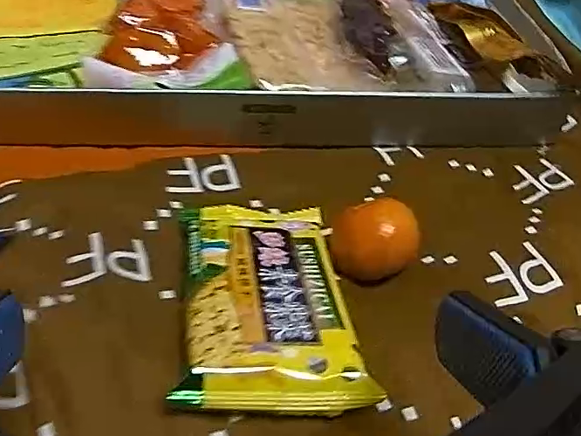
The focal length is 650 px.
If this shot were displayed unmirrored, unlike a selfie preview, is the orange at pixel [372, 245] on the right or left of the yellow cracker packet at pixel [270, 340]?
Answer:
right
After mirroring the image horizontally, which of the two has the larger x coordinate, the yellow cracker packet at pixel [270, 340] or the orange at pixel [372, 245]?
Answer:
the yellow cracker packet
